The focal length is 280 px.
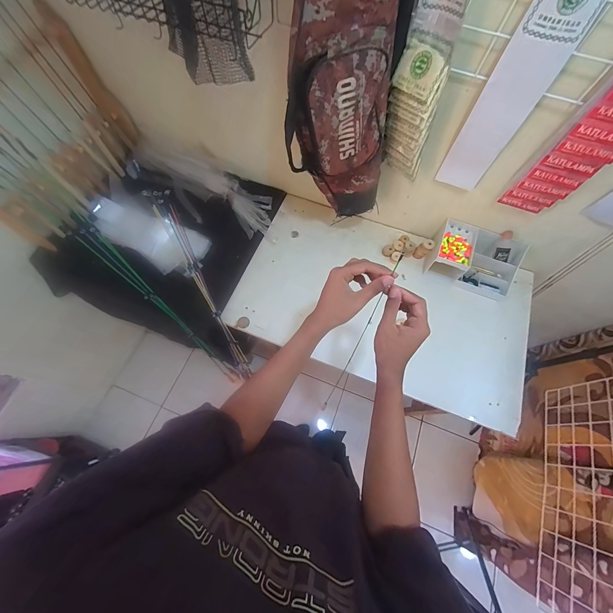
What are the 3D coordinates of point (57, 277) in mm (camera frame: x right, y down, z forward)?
(-827, -96, 916)

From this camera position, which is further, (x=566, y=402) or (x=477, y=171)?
(x=566, y=402)

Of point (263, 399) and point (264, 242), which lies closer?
point (263, 399)

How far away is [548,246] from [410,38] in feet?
2.032

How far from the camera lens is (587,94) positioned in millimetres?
459

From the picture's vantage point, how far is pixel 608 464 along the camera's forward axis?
2.270 feet

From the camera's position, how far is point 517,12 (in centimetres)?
42.0

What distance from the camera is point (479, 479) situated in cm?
111.9

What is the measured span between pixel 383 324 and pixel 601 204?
0.614 m

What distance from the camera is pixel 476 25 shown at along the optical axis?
44.5 centimetres

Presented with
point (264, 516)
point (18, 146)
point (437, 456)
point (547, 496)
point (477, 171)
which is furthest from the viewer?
point (437, 456)

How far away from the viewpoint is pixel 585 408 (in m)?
0.788

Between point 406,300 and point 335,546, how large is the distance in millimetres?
299

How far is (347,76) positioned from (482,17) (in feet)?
0.736

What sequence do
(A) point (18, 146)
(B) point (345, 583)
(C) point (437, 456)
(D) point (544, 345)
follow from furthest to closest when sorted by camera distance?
(C) point (437, 456) → (D) point (544, 345) → (A) point (18, 146) → (B) point (345, 583)

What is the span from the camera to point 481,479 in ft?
3.635

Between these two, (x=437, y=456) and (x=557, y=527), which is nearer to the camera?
(x=557, y=527)

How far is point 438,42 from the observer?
46.1cm

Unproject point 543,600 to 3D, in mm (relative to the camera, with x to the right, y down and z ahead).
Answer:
(612, 760, 712)

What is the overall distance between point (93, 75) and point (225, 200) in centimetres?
50.5

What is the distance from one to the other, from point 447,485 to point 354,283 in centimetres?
124.4

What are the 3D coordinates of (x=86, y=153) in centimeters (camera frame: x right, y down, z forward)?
(-67.7, -47.1, 84.8)

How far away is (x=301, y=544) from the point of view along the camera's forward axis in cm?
25.2
